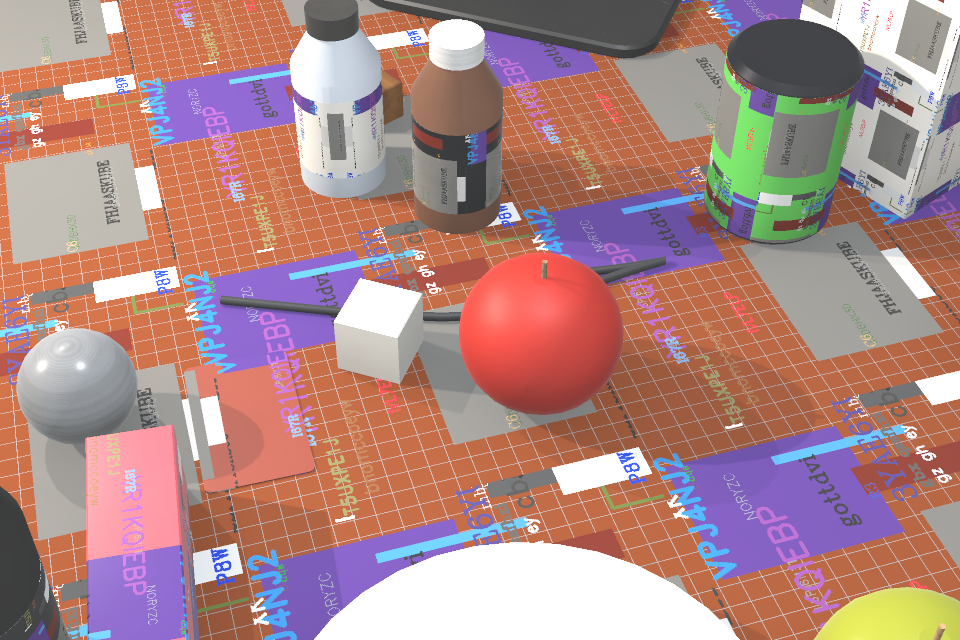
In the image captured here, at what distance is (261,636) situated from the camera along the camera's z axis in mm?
589

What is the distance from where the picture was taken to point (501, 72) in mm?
905

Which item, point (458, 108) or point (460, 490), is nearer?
point (460, 490)

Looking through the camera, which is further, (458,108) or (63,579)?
(458,108)

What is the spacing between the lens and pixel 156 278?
0.755 meters

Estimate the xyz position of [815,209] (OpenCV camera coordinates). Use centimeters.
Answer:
(19.1, -6.3, 76.4)

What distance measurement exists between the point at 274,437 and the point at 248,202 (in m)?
0.189

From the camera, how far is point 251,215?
2.609ft

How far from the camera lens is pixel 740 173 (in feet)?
2.464

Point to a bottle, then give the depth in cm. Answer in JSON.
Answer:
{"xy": [338, 102], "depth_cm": 76.0}

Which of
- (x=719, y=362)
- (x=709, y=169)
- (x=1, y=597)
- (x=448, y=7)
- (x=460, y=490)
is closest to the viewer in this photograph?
(x=1, y=597)

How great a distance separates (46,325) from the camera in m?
0.727

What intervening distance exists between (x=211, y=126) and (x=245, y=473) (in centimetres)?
29.1

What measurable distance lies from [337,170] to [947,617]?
435 mm

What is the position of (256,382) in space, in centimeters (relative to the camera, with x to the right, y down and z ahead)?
(-11.6, 3.2, 69.7)

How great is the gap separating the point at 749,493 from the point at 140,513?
11.23 inches

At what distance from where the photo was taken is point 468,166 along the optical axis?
0.751 meters

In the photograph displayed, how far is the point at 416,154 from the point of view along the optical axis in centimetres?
76.1
